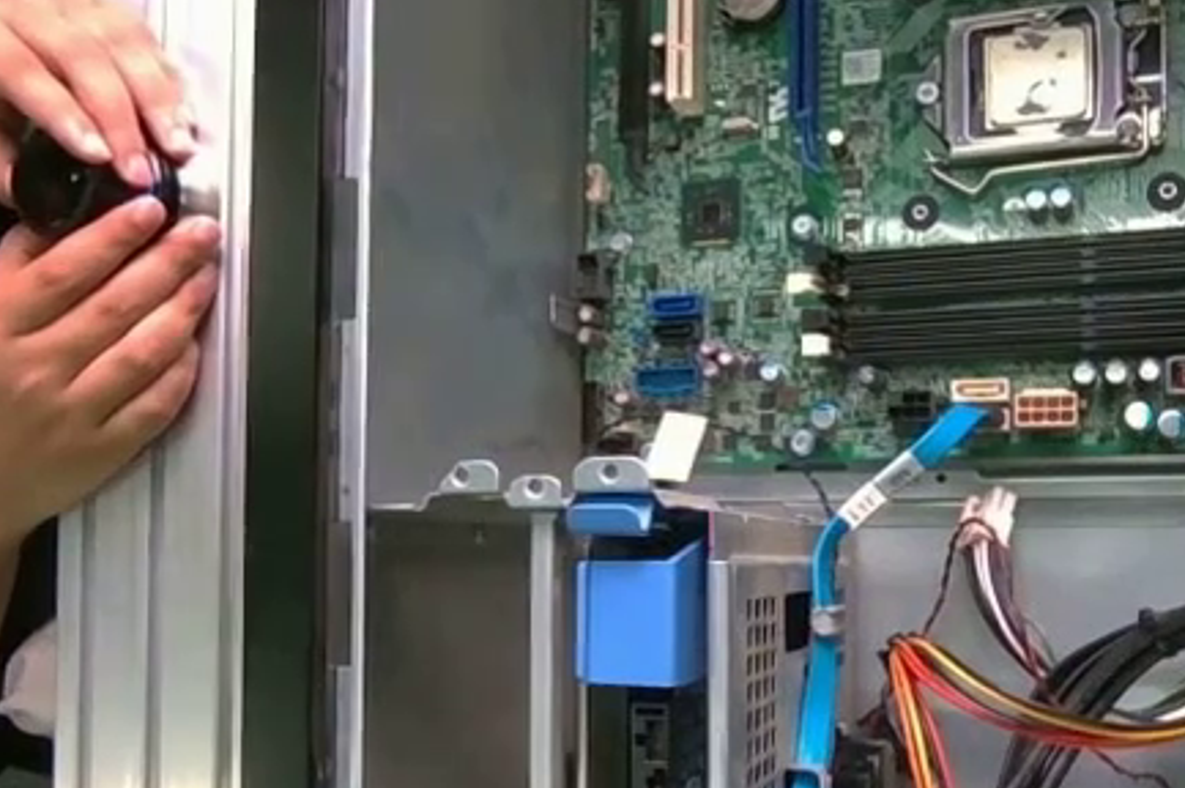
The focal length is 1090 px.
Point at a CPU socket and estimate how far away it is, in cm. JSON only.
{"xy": [1049, 86], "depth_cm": 33.7}
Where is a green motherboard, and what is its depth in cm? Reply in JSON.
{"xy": [989, 129], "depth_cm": 34.4}
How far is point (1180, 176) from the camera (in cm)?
32.9
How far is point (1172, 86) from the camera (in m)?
0.331
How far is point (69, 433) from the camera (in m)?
0.450
